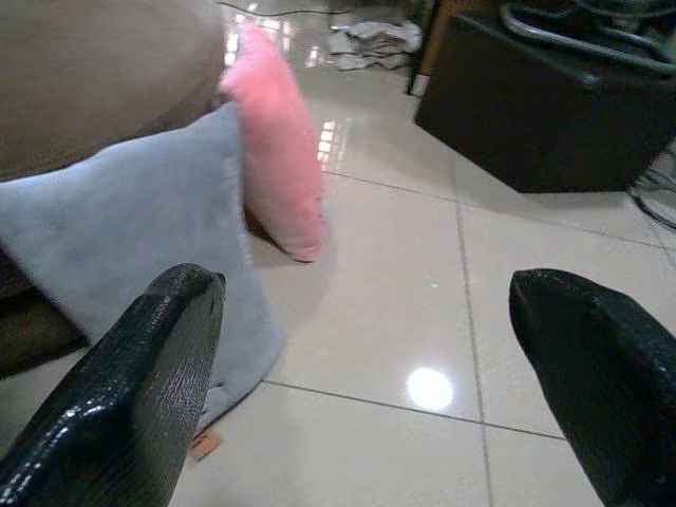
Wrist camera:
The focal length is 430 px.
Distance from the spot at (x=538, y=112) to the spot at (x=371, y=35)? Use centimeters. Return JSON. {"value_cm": 65.9}
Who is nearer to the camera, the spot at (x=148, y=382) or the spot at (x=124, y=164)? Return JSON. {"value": "spot at (x=148, y=382)"}
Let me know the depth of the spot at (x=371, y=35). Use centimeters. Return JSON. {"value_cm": 136.6}
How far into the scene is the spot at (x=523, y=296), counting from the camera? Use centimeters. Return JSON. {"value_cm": 9.7}
